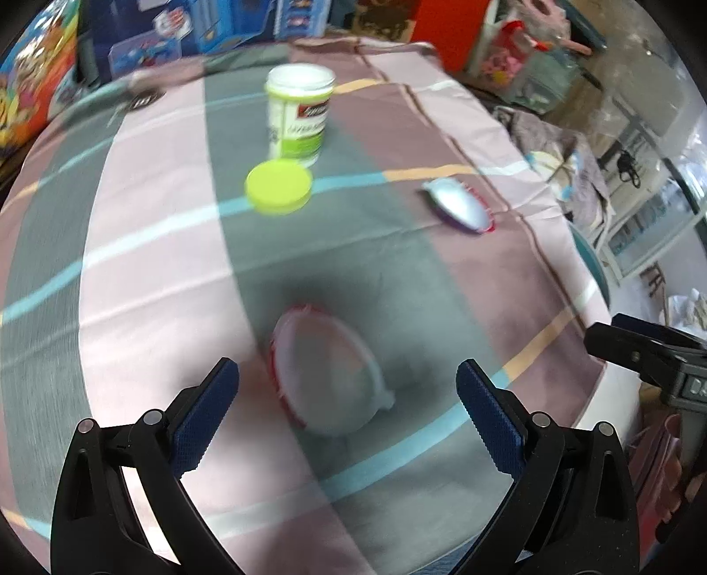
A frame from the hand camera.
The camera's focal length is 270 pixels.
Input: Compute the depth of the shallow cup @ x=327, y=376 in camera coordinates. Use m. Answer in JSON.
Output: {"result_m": 0.153}
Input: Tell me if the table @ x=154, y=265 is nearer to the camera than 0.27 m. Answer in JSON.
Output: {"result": true}
